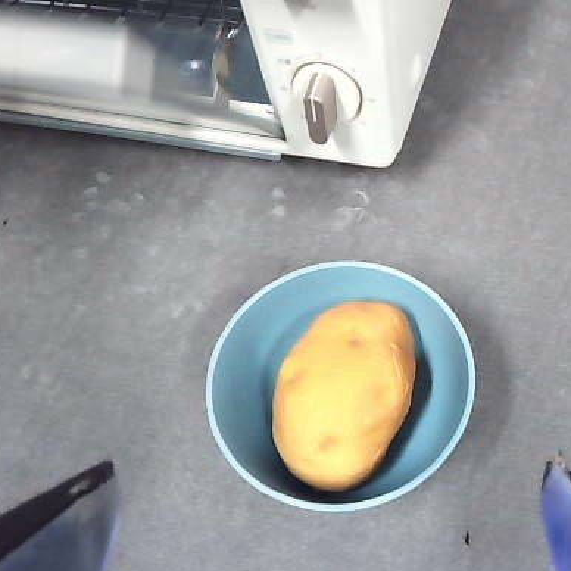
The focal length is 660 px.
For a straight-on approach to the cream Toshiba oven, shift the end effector 0.031 meters to the left and 0.079 meters up.
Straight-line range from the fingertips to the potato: 0.161 meters.
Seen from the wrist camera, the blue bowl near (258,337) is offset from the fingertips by 0.036 meters to the left.
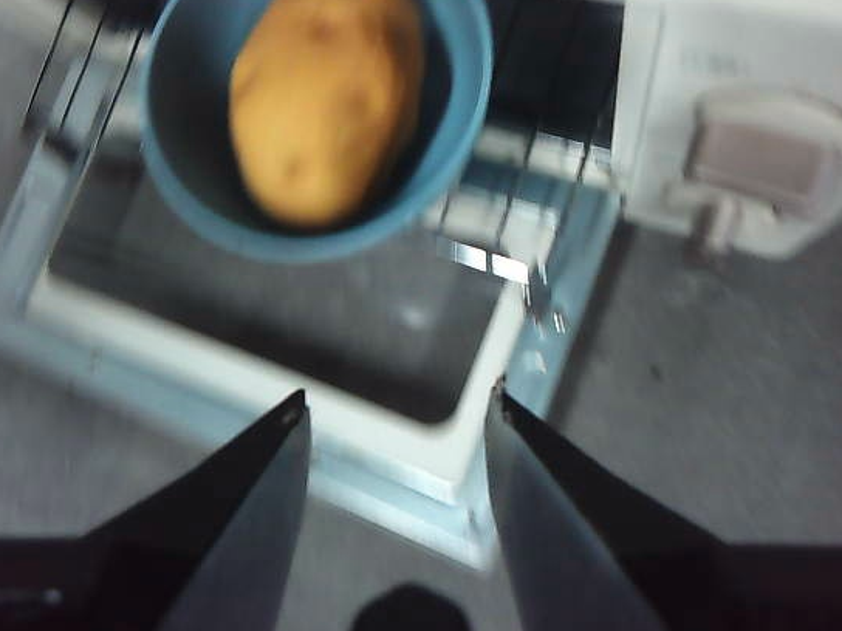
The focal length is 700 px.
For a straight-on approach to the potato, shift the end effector 0.021 meters to the left and 0.054 meters up.
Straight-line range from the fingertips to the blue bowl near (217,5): 0.180 meters.
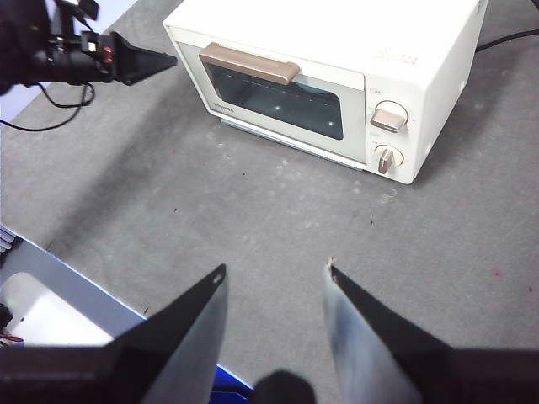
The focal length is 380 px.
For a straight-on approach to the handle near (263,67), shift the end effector 0.014 meters to the left and 0.057 meters up.
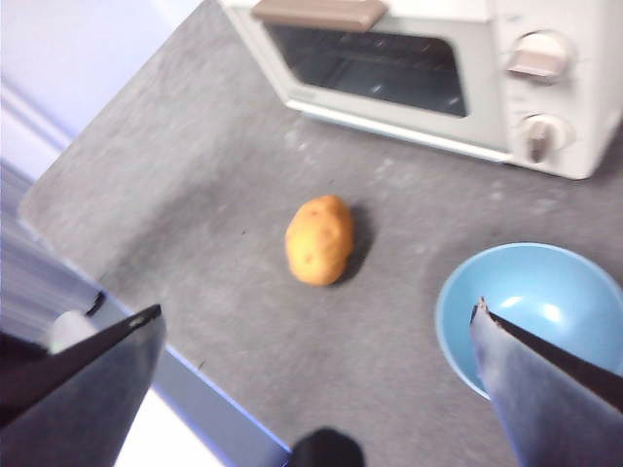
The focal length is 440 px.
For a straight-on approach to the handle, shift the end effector 0.018 meters to the right and 0.105 meters up.
